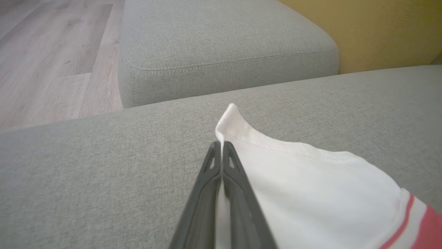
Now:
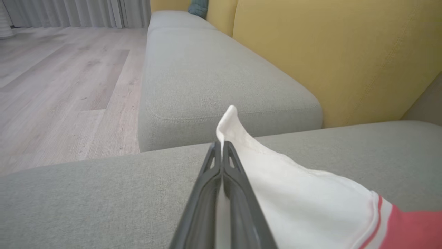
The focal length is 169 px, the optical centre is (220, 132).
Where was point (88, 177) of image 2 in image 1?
[35, 143]
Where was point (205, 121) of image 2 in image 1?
[196, 70]
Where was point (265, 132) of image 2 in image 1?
[270, 81]
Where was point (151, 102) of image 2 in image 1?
[127, 50]
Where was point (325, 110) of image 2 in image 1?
[342, 54]
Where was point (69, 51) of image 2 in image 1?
[46, 12]
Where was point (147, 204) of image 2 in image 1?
[108, 175]
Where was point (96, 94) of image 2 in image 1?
[79, 56]
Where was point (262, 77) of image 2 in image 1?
[266, 13]
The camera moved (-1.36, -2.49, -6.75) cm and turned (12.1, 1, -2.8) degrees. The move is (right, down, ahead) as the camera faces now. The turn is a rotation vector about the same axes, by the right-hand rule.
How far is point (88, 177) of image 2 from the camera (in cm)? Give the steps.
Same point in image 1: (35, 143)
Lens distortion: too large to triangulate
Depth by eye ≈ 22.0 cm
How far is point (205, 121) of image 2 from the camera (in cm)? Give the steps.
Same point in image 1: (196, 70)
Lens distortion: small
With the camera's turn undone = (196, 70) rotated by (-12.1, -1, 2.8) degrees = (196, 107)
Disparity in y = 107 − 121 = -14 px
Pixels from centre = 107 − 132 = -25 px
Depth = (focal length × move down − pixels from centre × move ahead) / disparity = (169 × (-2.49) − (-25) × (-6.75)) / (-14) = (-420.81 − 168.75) / (-14) = -589.56 / (-14) = 42.1 cm
